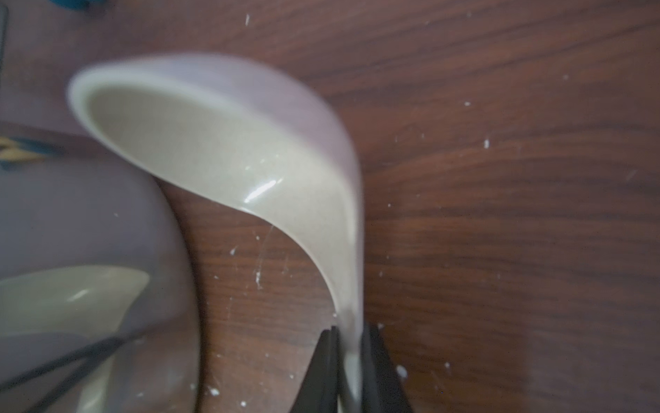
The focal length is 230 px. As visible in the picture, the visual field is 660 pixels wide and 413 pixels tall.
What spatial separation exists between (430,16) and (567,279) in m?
0.099

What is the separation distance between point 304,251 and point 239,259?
1.71 inches

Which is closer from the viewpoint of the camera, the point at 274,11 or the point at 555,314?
the point at 555,314

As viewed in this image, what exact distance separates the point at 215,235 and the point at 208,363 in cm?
7.3

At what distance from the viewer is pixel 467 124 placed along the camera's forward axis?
0.276ft

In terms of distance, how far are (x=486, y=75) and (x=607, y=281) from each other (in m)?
0.072

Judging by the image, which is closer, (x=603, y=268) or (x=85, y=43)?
(x=603, y=268)

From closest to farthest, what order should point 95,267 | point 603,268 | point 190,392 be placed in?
point 603,268
point 95,267
point 190,392

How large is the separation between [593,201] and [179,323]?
0.184 metres

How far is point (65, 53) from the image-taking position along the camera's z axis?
0.720 ft

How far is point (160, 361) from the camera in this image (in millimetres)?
121

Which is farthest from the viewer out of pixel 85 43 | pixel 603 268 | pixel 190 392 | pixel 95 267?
pixel 85 43

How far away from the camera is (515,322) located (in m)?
0.078

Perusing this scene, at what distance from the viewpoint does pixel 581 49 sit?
0.070 meters

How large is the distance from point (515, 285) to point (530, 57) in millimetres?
72

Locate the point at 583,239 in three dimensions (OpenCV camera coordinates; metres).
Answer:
(0.079, 0.010, 0.070)

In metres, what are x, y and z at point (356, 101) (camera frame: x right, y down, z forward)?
(0.012, -0.043, 0.103)

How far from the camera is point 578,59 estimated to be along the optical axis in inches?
2.79

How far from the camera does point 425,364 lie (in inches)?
3.55

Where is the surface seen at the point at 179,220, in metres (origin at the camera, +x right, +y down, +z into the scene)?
(-0.097, 0.008, 0.155)

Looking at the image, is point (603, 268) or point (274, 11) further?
point (274, 11)

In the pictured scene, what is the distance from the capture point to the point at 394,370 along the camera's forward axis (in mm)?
69

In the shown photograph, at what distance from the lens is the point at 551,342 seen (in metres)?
0.073
